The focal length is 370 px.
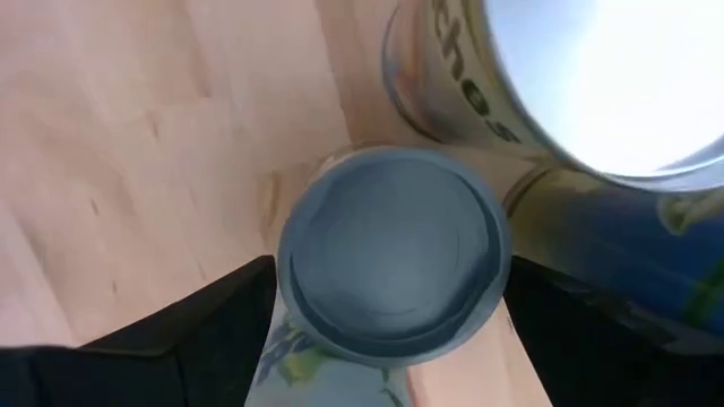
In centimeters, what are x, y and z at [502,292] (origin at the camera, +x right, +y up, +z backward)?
(4.0, -2.4, -10.2)

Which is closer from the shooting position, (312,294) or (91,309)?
(312,294)

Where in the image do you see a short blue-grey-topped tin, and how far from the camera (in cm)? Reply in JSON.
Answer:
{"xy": [390, 254], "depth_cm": 10.4}

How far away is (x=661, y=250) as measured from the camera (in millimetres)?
83

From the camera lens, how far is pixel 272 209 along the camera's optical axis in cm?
15.1

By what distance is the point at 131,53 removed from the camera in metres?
0.134

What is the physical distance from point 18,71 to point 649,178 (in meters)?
0.194

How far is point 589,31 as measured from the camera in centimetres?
5.7

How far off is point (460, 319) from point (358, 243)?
0.120 ft

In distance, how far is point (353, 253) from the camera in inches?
4.06

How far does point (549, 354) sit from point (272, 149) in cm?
11.5

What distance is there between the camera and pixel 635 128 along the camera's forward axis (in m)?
0.061

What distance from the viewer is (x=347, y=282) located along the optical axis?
0.104m

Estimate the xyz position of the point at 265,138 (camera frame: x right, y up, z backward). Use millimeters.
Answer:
(-37, 27, -144)

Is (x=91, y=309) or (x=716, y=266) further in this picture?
(x=91, y=309)

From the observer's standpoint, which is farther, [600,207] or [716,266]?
[600,207]

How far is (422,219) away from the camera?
0.103 meters

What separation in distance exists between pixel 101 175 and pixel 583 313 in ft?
0.544
